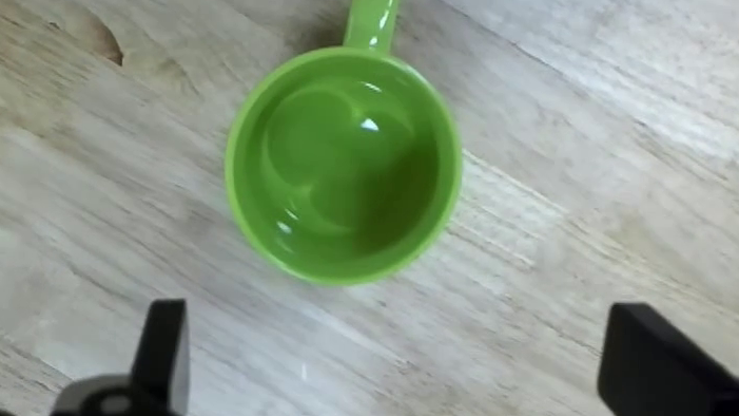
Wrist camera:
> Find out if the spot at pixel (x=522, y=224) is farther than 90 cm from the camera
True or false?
False
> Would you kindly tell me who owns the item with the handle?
I'm sorry, but I can't tell who owns it from the photo.
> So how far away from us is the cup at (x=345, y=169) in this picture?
36.3 cm
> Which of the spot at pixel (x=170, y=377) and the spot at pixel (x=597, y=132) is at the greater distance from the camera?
The spot at pixel (x=597, y=132)
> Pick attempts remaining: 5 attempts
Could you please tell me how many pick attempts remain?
There are 5 pick attempts remaining.
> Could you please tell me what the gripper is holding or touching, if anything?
The gripper doesn't appear to be holding anything, as its jaws are open and apart.
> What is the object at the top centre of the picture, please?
A green cup with a handle
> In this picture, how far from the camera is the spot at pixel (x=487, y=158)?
37.9 cm
